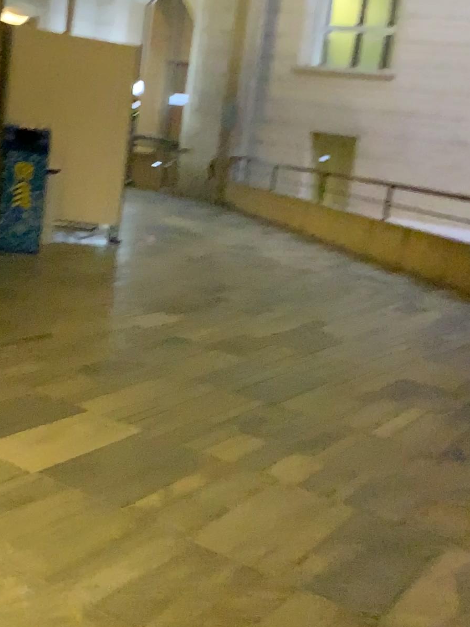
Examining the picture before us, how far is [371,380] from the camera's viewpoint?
14.5 ft

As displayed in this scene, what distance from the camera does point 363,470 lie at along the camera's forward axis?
10.2 feet

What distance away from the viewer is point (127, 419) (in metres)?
3.31

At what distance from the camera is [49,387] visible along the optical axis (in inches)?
138

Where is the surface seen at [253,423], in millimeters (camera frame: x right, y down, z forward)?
(76, 455, 3483)

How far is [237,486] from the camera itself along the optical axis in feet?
9.26

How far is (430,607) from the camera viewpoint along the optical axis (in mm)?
2219

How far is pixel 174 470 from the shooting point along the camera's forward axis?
2.88m

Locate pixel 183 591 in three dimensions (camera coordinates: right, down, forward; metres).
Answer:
(-0.13, 0.70, 2.12)

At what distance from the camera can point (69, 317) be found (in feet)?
15.4

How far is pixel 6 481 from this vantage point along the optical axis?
2.58 meters

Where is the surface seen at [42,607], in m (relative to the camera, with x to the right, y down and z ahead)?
(-0.45, 0.68, 1.96)
